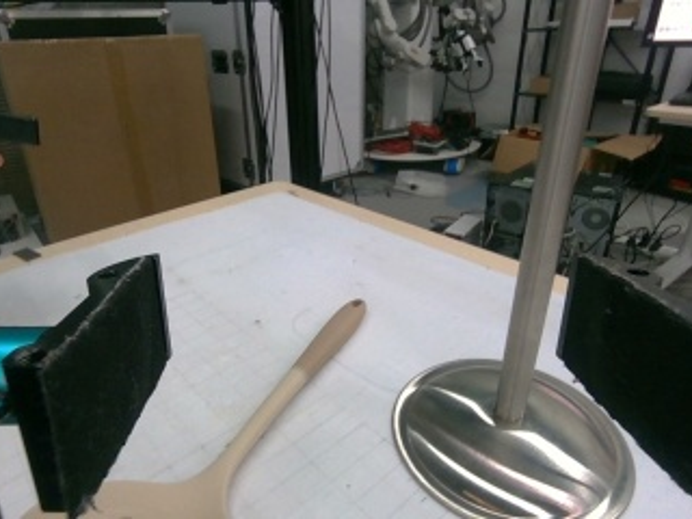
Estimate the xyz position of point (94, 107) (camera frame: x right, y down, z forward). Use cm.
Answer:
(-93.9, -57.0, 168.2)

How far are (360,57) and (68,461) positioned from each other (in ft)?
8.593

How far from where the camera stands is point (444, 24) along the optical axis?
295.1cm

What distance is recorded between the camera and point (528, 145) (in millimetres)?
2502

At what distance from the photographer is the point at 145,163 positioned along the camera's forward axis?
1.860 m

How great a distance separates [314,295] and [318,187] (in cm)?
118.8

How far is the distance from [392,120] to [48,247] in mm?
2767

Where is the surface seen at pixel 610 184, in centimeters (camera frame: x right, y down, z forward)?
(89.7, -25.4, 165.6)

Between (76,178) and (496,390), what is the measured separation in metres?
1.860

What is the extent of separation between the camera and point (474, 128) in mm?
3213

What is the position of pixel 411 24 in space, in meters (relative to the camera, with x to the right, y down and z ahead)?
(0.394, -1.417, 2.858)

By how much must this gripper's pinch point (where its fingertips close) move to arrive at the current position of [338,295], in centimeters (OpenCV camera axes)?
(-0.9, 2.9, 36.1)

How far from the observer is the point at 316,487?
0.277 meters

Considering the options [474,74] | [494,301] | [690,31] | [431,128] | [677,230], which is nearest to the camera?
[494,301]

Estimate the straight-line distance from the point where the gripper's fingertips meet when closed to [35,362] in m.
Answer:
0.071

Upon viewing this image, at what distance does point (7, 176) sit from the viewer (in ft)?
6.668

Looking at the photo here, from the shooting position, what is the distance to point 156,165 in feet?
6.193

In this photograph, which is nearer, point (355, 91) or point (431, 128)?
point (355, 91)

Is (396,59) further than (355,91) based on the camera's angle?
Yes

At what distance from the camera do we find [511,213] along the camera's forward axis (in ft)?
5.598

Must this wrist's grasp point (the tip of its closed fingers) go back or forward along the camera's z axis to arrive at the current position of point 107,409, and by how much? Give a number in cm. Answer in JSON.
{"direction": "back", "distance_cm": 4.6}

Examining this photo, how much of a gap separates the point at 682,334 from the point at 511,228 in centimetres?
174.5

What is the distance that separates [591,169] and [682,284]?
830mm

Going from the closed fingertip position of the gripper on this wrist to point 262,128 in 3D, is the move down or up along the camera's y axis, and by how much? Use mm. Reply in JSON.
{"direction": "up", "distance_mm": 452}

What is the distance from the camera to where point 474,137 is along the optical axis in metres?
3.180

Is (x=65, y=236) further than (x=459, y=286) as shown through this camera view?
Yes

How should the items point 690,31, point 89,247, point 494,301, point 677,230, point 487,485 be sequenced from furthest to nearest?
point 677,230 → point 690,31 → point 89,247 → point 494,301 → point 487,485
